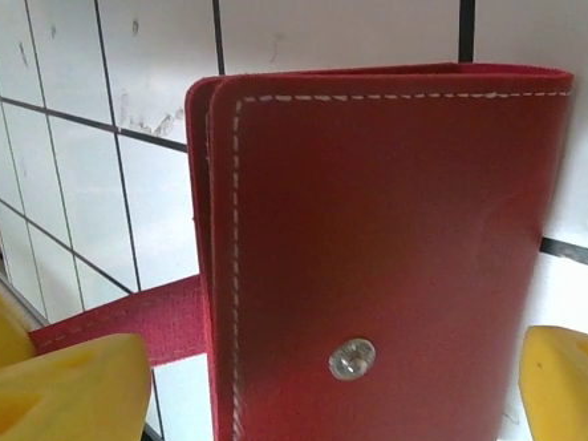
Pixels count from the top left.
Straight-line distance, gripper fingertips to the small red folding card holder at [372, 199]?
approximately 1.2 in

